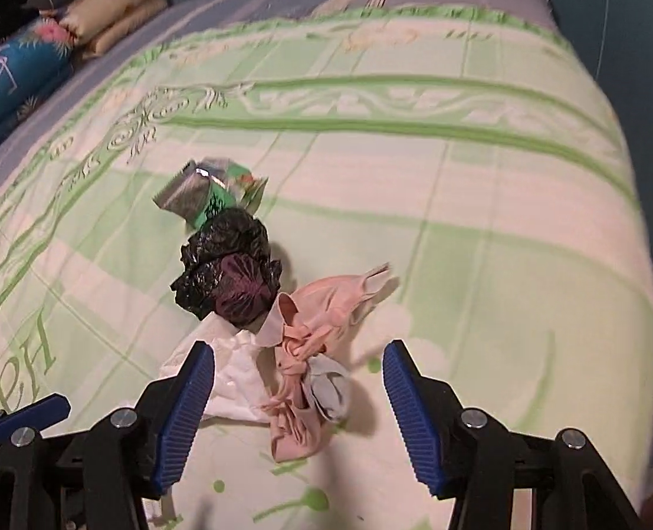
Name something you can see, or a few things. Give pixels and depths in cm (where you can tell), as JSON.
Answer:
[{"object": "white tissue", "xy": [229, 377], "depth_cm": 18.8}, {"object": "folded blue quilt", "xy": [5, 77]}, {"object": "green carton", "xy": [212, 192], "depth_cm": 28.1}, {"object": "pink bag", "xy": [309, 336], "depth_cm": 18.0}, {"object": "black bag", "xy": [229, 272], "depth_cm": 21.0}]

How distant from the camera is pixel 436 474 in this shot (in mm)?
68

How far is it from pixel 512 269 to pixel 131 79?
780 mm

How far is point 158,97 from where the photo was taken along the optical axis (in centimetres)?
50.5

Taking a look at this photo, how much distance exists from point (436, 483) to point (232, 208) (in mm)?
206

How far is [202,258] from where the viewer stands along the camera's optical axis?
21.2cm

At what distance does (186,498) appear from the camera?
0.17 metres

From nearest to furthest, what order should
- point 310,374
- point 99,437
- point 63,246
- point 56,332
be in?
point 99,437 → point 310,374 → point 56,332 → point 63,246

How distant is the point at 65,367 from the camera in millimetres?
242

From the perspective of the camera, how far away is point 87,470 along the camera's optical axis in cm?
5.4

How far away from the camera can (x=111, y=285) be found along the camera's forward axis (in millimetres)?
289

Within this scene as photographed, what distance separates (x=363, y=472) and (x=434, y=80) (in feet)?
1.15

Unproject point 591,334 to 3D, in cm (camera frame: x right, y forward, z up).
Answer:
(15.2, 16.3, -4.0)

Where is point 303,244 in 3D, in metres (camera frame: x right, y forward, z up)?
(-0.017, 0.262, 0.015)

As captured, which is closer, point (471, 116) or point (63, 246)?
point (471, 116)

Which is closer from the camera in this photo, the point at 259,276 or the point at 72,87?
the point at 259,276

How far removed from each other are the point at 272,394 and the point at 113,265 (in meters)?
0.22

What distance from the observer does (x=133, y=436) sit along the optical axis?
6.8 centimetres
